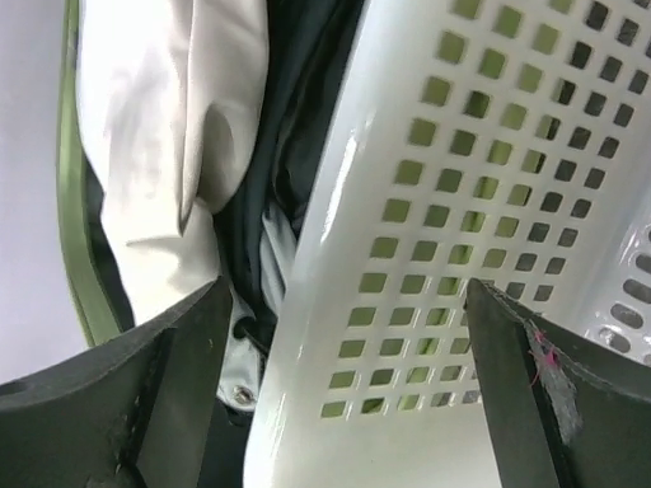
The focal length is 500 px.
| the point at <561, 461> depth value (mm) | 82 |
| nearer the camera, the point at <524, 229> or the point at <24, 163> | point at <524, 229> |
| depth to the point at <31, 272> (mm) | 583 |
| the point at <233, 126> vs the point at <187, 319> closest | point at <187, 319> |
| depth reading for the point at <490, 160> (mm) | 131 |
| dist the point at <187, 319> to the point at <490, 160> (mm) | 87 |
